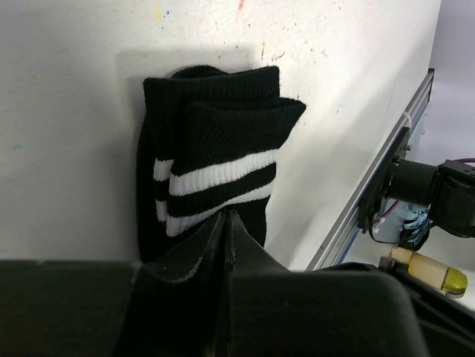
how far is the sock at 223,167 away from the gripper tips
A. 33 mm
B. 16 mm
A.
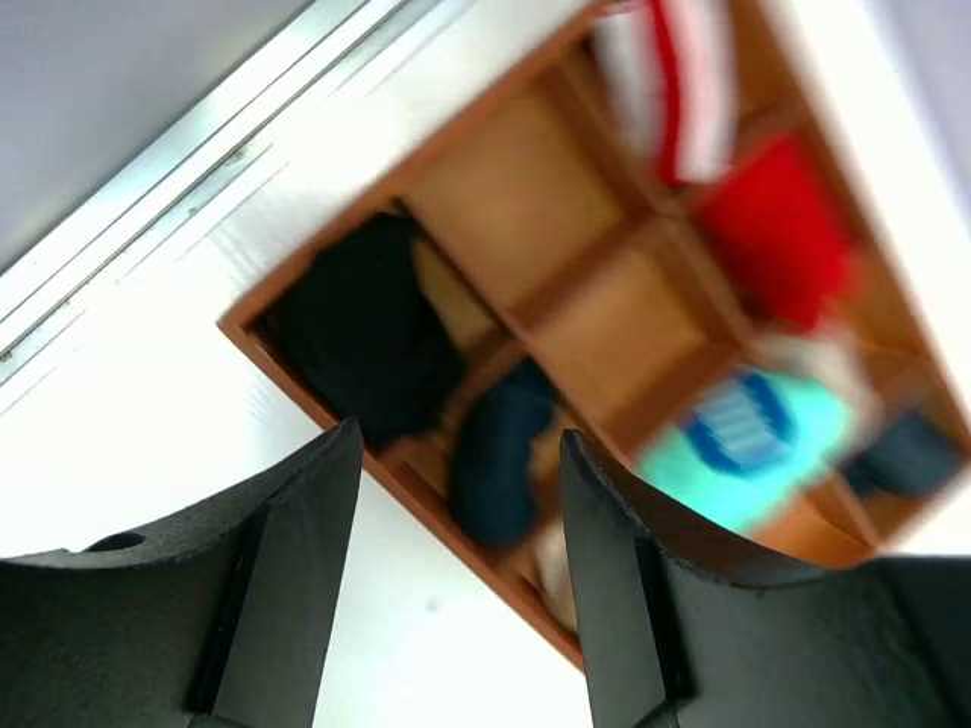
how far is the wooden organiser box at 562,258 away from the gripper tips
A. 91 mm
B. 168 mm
B.
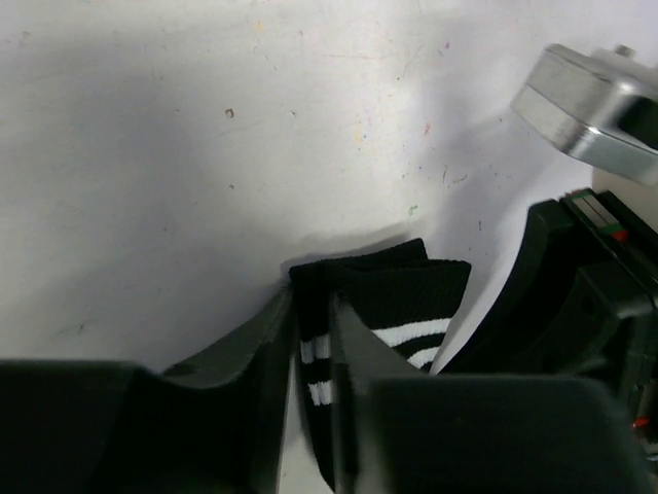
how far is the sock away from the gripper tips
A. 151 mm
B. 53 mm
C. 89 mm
B.
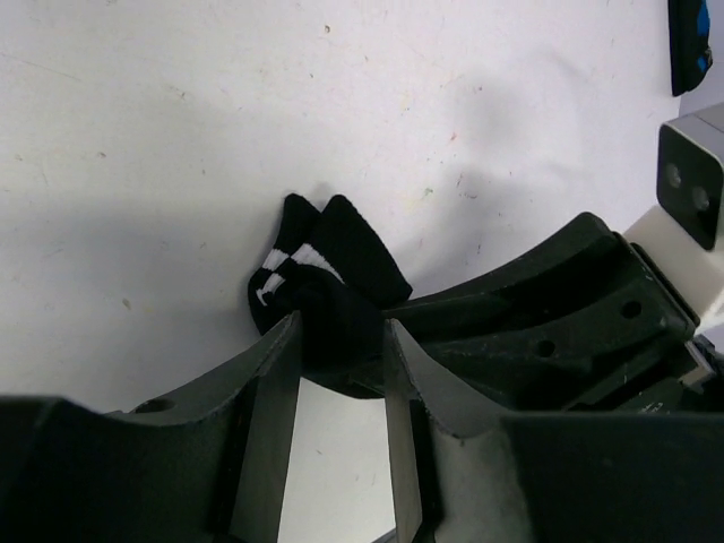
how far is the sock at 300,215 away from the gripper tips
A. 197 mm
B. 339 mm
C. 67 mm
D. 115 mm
C.
